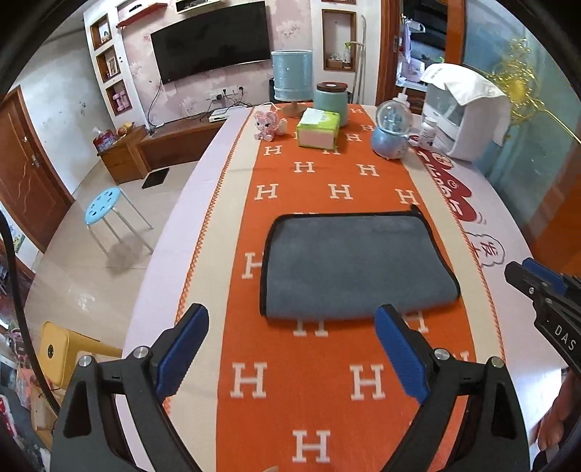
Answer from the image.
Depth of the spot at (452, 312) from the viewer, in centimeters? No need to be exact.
27
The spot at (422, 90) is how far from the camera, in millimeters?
1139
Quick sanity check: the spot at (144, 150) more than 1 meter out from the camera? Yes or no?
yes
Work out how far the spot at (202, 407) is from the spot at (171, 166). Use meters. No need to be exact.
2.33
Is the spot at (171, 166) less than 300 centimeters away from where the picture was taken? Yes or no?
yes
